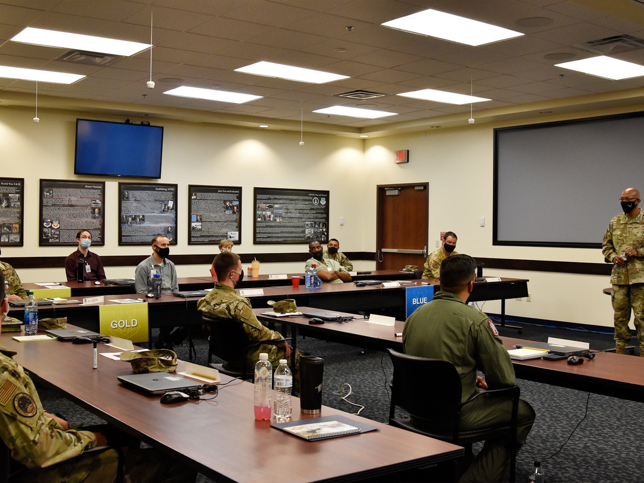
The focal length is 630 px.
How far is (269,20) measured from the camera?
531cm

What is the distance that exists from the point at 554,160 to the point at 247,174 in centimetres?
485

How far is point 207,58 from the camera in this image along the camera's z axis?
654 centimetres

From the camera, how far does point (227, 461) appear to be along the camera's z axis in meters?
1.79

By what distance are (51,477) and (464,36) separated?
5044mm

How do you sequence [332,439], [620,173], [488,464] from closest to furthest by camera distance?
[332,439], [488,464], [620,173]

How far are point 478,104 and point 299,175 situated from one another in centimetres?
351

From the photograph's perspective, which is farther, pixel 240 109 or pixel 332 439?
pixel 240 109

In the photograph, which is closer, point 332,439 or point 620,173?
point 332,439

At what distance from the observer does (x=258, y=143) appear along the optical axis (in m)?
10.8

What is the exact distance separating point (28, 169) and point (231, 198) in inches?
124

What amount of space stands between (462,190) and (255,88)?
13.4 ft

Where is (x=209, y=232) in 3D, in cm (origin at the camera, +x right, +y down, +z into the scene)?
(-183, -14, 1028)

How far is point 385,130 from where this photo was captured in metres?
11.1

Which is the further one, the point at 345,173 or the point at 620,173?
the point at 345,173

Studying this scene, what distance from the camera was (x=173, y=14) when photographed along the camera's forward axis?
513cm

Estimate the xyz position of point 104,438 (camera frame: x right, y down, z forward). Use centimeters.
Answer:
(-81, 74, 236)

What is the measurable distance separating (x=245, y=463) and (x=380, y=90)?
6.99m

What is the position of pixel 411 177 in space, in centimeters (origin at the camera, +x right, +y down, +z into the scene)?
(157, -113, 1123)

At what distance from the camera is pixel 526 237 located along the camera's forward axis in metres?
9.65

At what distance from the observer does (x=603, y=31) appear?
5.65 metres

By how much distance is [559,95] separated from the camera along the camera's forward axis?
8436 mm

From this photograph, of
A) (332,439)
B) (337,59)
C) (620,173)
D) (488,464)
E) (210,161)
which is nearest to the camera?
(332,439)
